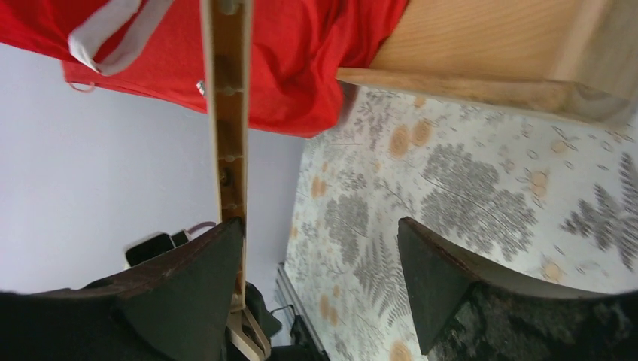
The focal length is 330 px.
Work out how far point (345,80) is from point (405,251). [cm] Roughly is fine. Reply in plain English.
roughly 34 cm
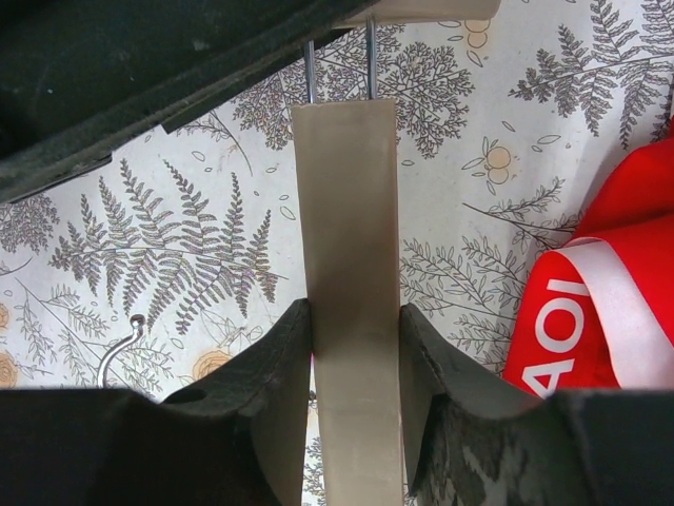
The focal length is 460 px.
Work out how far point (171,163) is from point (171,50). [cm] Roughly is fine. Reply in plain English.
roughly 19 cm
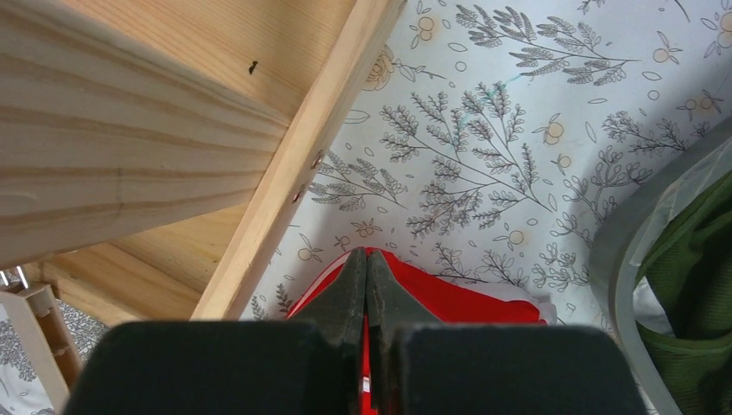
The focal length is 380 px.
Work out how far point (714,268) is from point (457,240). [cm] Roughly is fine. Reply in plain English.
roughly 15 cm
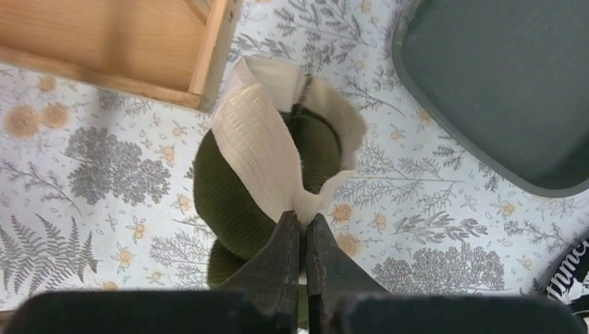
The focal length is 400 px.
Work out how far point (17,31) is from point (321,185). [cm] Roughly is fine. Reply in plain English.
roughly 48 cm
